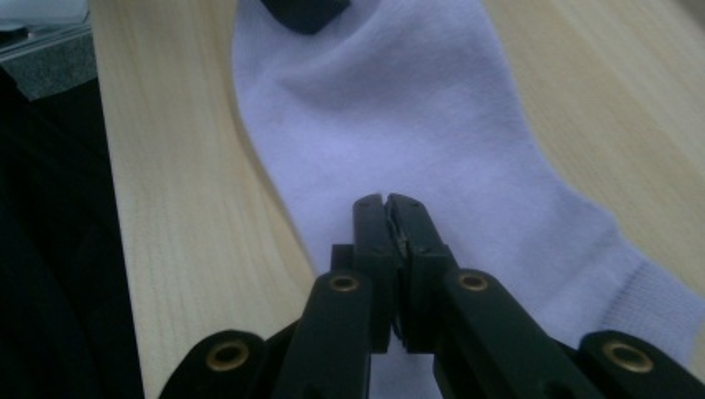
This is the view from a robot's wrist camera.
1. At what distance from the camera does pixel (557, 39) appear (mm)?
147 millimetres.
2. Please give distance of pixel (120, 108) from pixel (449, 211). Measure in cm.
13.2 centimetres.
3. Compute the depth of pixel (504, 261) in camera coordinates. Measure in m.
0.115 metres.
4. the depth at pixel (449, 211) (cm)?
11.8 centimetres.
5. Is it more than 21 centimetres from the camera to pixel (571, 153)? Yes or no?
No.
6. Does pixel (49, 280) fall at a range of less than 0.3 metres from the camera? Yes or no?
Yes.
